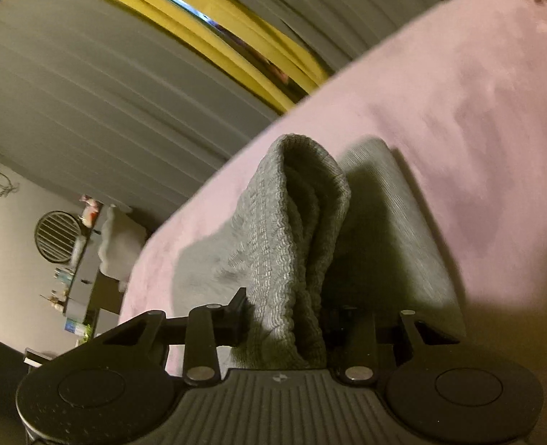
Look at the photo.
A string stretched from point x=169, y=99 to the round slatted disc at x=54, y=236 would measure 167.1 centimetres.
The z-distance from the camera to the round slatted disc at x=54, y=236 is 174.9 centimetres.
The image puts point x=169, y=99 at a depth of 116.5 centimetres.
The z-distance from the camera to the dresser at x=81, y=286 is 150.7 centimetres.
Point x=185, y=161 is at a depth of 147.6 centimetres.
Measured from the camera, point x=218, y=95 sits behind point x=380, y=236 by 97.8 centimetres.
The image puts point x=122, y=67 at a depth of 99.4 centimetres.
